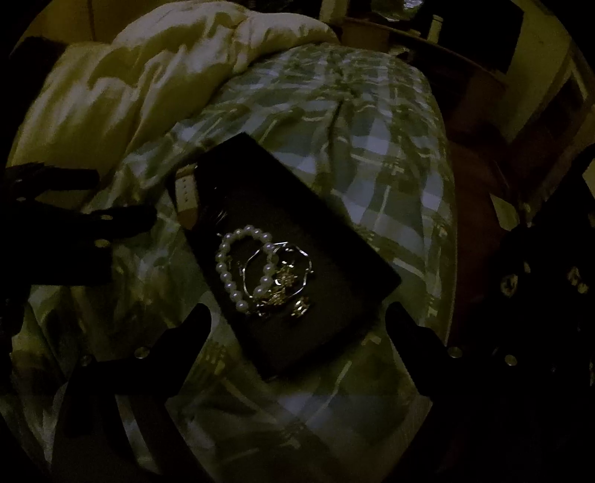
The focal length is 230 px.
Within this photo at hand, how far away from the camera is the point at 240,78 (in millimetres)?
355

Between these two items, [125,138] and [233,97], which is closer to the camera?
[125,138]

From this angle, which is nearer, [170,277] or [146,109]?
[170,277]

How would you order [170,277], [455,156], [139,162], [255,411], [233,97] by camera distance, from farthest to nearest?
[455,156], [233,97], [139,162], [170,277], [255,411]

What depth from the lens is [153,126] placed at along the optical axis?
24.6 centimetres

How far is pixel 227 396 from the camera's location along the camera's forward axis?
0.372 ft

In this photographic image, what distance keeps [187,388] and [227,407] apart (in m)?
0.030

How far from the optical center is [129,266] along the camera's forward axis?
0.182 m

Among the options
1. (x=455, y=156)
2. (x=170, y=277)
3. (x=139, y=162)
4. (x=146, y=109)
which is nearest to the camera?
(x=170, y=277)

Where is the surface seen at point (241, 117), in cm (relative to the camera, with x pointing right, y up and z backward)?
(-6.9, 15.2, -25.0)

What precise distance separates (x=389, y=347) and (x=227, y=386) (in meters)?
0.108

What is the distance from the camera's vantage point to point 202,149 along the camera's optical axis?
0.226 meters

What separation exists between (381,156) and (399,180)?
0.111 feet

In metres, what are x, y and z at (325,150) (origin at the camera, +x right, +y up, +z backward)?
(0.025, 0.080, -0.190)

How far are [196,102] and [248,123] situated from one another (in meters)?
0.150

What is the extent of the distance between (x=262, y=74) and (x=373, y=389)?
0.503 metres

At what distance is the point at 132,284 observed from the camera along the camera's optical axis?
0.565 feet

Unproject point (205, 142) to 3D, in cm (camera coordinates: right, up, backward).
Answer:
(-10.5, 11.1, -22.7)

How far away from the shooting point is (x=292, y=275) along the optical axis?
0.162m

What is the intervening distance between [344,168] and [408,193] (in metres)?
0.065

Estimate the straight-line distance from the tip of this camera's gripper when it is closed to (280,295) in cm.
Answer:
2.7

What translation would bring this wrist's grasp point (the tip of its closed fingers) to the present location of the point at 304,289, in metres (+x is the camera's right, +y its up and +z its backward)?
(0.004, 0.002, -0.029)

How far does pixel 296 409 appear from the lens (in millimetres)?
118

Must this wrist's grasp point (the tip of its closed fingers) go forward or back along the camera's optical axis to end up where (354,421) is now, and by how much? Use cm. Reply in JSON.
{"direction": "back", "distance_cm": 2.8}

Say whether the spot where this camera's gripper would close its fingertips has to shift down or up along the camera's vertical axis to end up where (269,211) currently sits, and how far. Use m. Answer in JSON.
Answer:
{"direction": "up", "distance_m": 0.061}

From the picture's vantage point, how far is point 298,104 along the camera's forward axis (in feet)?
0.831

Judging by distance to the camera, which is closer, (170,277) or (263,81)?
(170,277)
